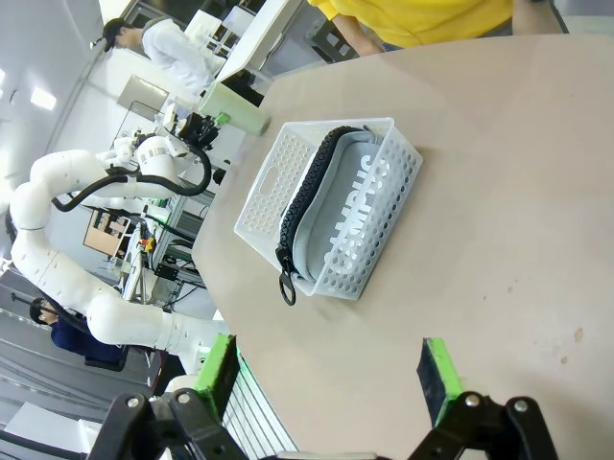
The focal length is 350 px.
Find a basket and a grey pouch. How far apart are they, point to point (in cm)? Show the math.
Basket: at (385, 181), depth ≈ 37.4 cm
Grey pouch: at (312, 216), depth ≈ 39.2 cm
Offset across the image ≈ 8.9 cm
Depth offset = 39.2 - 37.4 = 1.8 cm
Straight-line distance = √(offset across the image² + depth offset²) = √(8.9² + 1.8²) = 9.1 cm
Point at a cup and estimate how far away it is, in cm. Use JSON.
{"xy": [221, 101], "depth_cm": 79.5}
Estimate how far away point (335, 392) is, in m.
0.38
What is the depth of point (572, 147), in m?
0.25
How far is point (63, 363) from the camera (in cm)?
264.2
